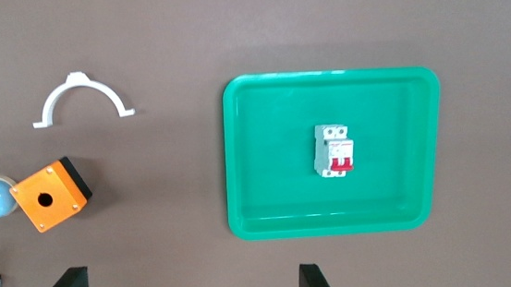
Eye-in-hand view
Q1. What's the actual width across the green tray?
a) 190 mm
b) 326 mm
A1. b)

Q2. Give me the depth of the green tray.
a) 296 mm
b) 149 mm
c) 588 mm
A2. c)

